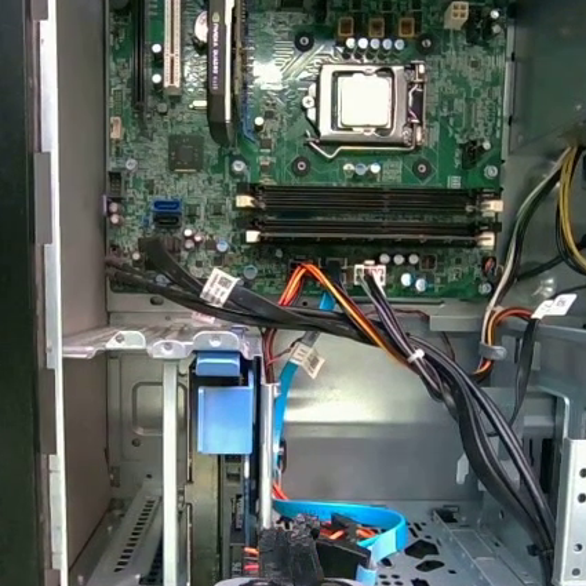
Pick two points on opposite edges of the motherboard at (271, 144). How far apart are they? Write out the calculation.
Physical size ≈ 24.5 cm
Endpoints: (109, 141), (501, 150)
Apparent size = √((501 - 109)² + (150 - 141)²) = 392 px
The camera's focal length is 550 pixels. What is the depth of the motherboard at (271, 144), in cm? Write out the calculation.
Depth = focal length × physical size / apparent size = 550 × 24.5 / 392 = 34.4 cm
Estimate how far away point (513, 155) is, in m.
0.350
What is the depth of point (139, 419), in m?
0.368
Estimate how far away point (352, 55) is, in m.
0.333
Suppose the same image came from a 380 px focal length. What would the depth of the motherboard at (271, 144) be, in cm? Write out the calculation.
Depth = focal length × physical size / apparent size = 380 × 24.5 / 392 = 23.8 cm
